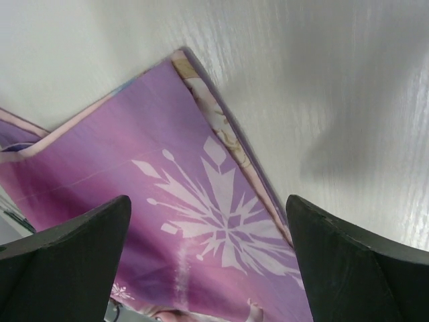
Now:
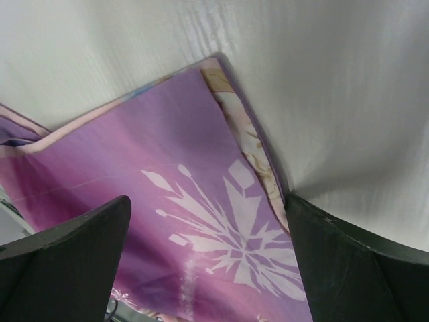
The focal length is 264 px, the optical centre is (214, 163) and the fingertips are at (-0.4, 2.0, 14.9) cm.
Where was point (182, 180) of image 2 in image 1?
[166, 165]
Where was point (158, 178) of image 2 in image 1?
[147, 166]
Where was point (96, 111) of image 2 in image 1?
[90, 107]
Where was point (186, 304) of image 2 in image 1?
[180, 294]
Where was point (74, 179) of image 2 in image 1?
[73, 176]
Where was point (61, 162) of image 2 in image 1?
[60, 160]
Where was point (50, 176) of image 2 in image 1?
[50, 175]
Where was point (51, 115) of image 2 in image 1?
[50, 117]
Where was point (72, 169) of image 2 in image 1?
[70, 166]
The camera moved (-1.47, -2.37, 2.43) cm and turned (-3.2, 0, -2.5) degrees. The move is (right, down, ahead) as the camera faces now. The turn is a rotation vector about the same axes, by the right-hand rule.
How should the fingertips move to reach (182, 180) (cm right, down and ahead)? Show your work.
In image 1: (166, 165)
Lens distortion: small
Without the rotation = (166, 165) rotated by (3.2, 0, 2.5) degrees = (166, 148)
Parallax in y = 148 - 180 = -32 px
Pixels from centre = 148 - 163 = -15 px
Depth = (focal length · move down - pixels from centre · move ahead) / parallax = (264 · (-2.37) - (-15) · 2.43) / (-32) = (-625.68 - (-36.45)) / (-32) = -589.23 / (-32) = 18.4 cm
Right of the camera = (x - centre x) · depth / focal length = (182 - 214) · 18.4 / 264 = -2.2 cm
Down from the camera = (y - centre y) · depth / focal length = (180 - 163) · 18.4 / 264 = 1.2 cm
From the fingertips = (right, down, depth) - fingertips = (-2.2, 1.2, 18.4) - (-0.4, 2.0, 14.9) = (-1.8, -0.8, 3.5) cm
Between the fingers? no
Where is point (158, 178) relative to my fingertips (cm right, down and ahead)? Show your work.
In image 1: (147, 166)
Lens distortion: small
Without the rotation = (147, 166) rotated by (3.2, 0, 2.5) degrees = (147, 148)
Parallax in y = 148 - 178 = -30 px
Pixels from centre = 148 - 163 = -15 px
Depth = (focal length · move down - pixels from centre · move ahead) / parallax = (264 · (-2.37) - (-15) · 2.43) / (-30) = (-625.68 - (-36.45)) / (-30) = -589.23 / (-30) = 19.6 cm
Right of the camera = (x - centre x) · depth / focal length = (158 - 214) · 19.6 / 264 = -4.2 cm
Down from the camera = (y - centre y) · depth / focal length = (178 - 163) · 19.6 / 264 = 1.1 cm
From the fingertips = (right, down, depth) - fingertips = (-4.2, 1.1, 19.6) - (-0.4, 2.0, 14.9) = (-3.8, -0.9, 4.7) cm
Between the fingers? no
